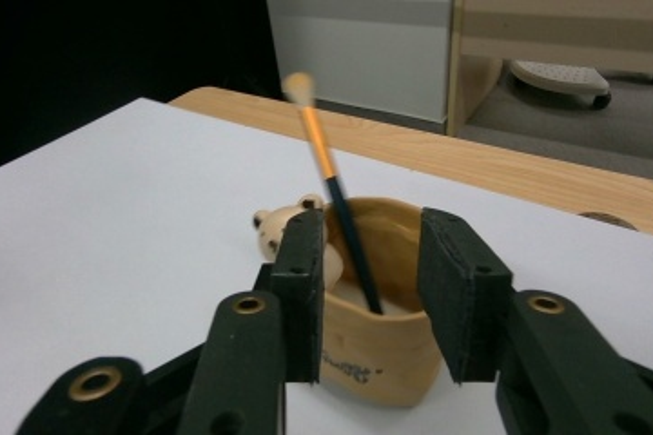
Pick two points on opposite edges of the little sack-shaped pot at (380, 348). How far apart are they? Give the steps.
Real span ≈ 9.5 cm
Edge pixels: (380, 402), (387, 198)
Span in the image = √((387 − 380)² + (402 − 198)²) = 204 px
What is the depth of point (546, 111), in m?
1.582
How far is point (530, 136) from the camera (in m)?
1.456
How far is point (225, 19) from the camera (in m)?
1.280
